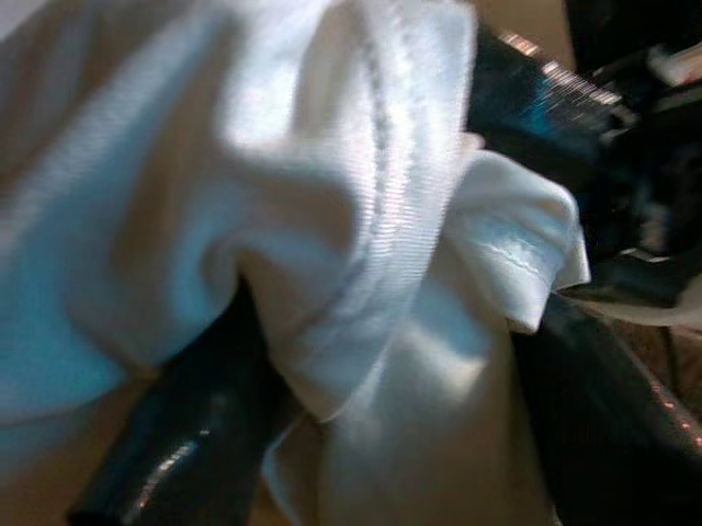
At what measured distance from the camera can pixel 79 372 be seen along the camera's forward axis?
0.220 ft

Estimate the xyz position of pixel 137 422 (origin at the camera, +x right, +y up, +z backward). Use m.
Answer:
(-0.028, -0.020, -0.057)

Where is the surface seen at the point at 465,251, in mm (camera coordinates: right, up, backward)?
(19, 2, -76)

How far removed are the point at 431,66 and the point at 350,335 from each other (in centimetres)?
3.9

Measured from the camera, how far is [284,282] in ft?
0.197

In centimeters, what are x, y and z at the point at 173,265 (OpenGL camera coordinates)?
(-2.4, -0.1, -6.0)

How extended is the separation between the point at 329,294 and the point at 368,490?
0.128 feet

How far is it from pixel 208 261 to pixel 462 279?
0.042 m

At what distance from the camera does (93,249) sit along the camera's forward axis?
6.3 cm

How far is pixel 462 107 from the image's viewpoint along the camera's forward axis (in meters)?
0.064

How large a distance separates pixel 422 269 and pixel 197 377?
0.117ft

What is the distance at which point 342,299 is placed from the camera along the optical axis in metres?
0.061

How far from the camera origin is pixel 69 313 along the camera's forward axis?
6.5 centimetres

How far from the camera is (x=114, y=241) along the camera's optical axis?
0.206 feet

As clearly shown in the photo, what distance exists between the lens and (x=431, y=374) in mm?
75

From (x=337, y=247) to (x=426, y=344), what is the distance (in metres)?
0.028

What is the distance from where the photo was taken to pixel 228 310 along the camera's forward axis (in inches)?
2.78

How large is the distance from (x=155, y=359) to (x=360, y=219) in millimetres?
38
